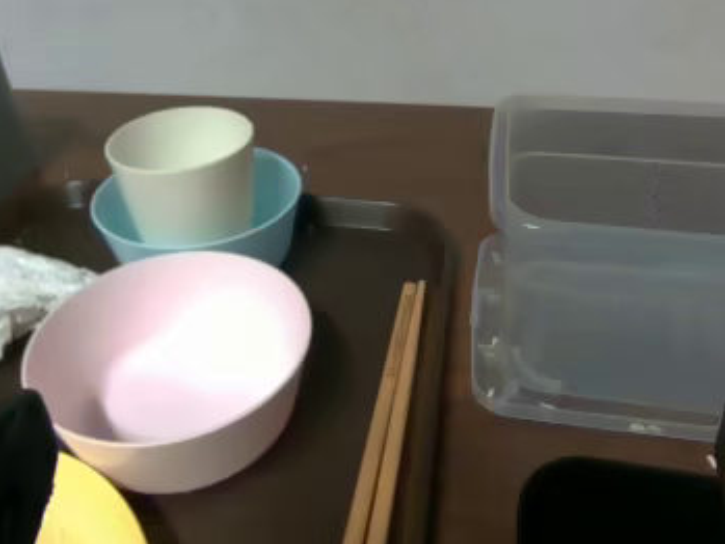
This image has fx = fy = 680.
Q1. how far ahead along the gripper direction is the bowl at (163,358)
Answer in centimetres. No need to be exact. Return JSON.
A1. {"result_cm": 20}

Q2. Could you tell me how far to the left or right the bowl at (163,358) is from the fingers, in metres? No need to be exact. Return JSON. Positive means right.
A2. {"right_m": -0.10}

